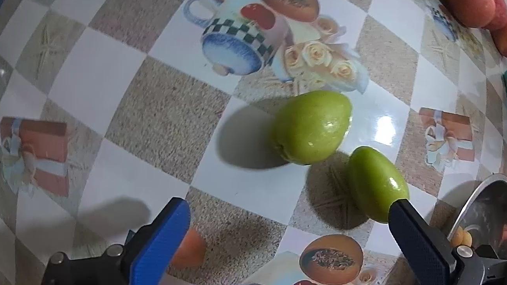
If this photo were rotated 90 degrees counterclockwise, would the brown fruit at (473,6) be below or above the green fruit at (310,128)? Above.
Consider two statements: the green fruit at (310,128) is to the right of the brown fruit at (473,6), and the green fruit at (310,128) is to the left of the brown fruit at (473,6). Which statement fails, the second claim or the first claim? The first claim.
